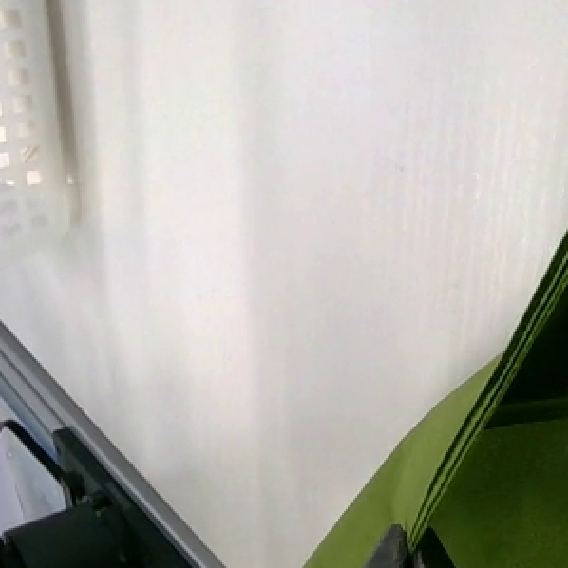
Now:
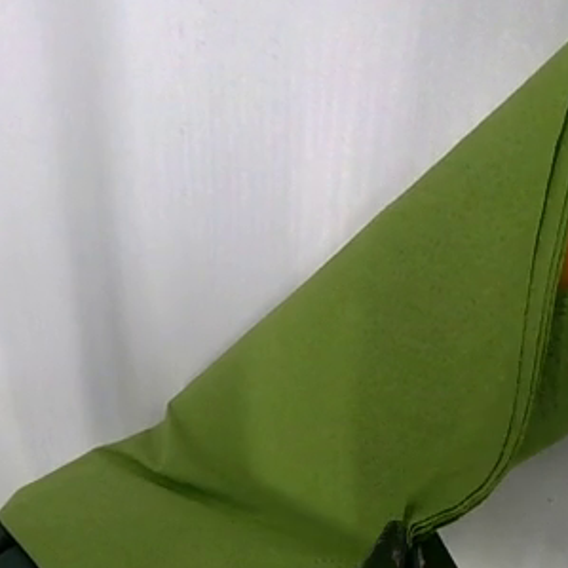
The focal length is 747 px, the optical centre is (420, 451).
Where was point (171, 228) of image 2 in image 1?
hidden
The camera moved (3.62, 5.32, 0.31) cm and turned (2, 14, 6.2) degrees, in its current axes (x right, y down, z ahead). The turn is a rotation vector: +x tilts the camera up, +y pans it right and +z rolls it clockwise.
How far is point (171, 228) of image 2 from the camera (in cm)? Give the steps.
Match in image 1: hidden, so can't triangulate
Depth by eye ≈ 17.9 cm
